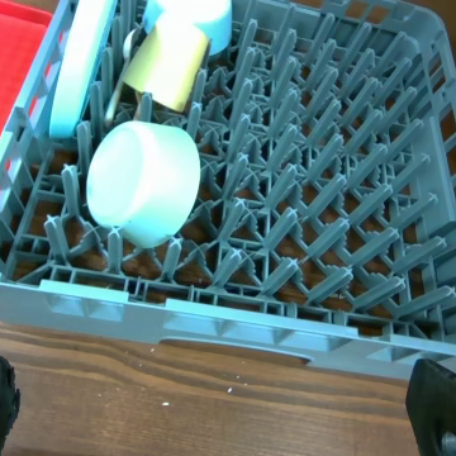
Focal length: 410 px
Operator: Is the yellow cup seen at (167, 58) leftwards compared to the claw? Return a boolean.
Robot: True
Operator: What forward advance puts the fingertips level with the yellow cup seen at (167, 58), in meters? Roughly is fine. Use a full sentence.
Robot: Looking down the gripper's axis, the fingertips are behind the yellow cup seen at (167, 58) by 0.38 meters.
